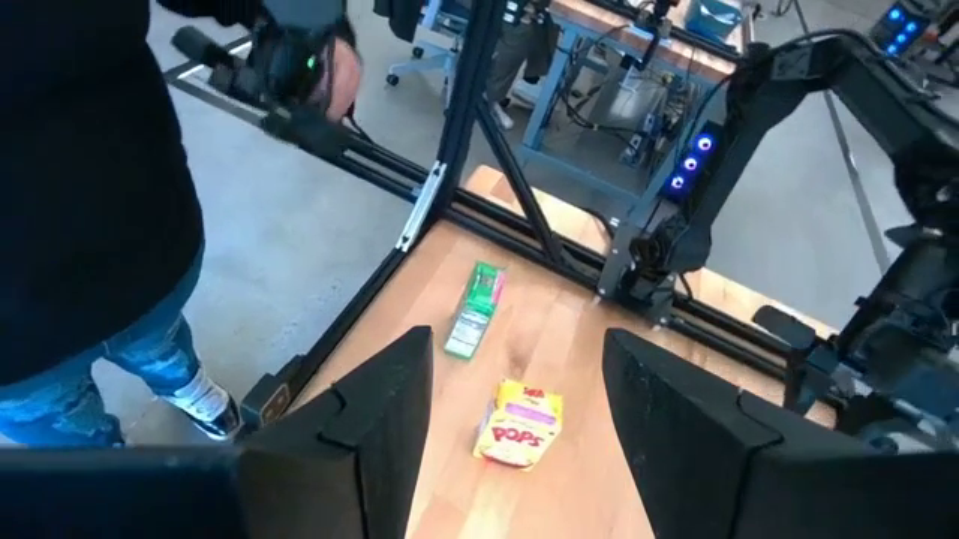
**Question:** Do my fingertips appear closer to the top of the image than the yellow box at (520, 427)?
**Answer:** Yes.

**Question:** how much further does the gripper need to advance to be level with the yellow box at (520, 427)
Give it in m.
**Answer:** Looks like 0.329 m.

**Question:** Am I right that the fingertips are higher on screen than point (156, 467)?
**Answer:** Yes.

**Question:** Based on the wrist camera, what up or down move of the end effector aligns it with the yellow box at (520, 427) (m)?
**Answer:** Target offset 0.287 m down.

